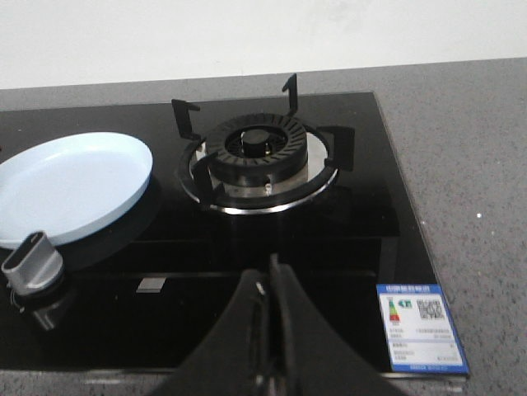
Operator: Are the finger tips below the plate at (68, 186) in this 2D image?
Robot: Yes
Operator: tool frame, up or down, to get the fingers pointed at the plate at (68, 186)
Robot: Down
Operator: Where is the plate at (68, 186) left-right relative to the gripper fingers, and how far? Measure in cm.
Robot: Left by 21 cm
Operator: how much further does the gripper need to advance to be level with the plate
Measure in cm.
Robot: 31 cm
